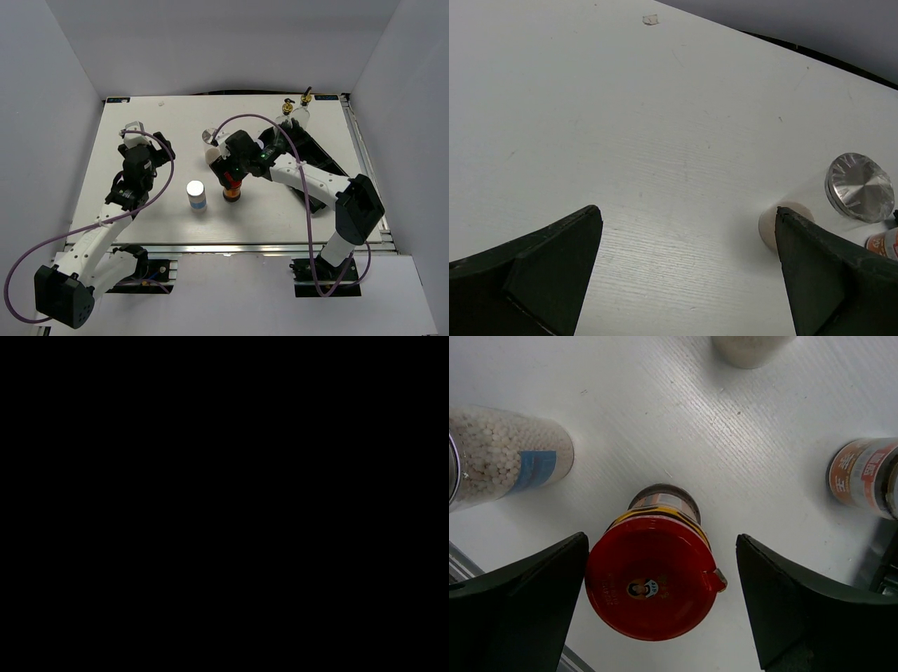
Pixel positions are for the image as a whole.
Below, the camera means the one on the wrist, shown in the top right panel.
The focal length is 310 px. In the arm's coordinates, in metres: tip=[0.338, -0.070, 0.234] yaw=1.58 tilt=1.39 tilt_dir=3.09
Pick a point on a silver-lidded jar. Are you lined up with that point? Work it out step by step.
Silver-lidded jar: pixel (860, 187)
Where the gripper would land if lowered vertically: (630, 285)
Gap right in the image ≈ 0.176 m
Gap up in the image ≈ 0.068 m
Image right, in the arm's axes = (cos(yaw), sin(yaw)) = (cos(1.58), sin(1.58)) = (-0.009, 1.000)
Image up, in the arm's axes = (-sin(yaw), cos(yaw)) = (-1.000, -0.009)
Move = gap right · image right + gap up · image up = 0.176 · (-0.009, 1.000) + 0.068 · (-1.000, -0.009) = (-0.070, 0.175) m
New position = tip + move = (0.338, -0.070) + (-0.070, 0.175) = (0.268, 0.105) m
Length of the move = √((-0.070)² + 0.175²) = 0.188 m
Lined up (within 0.02 m)? 0.188 ≥ 0.02, so no
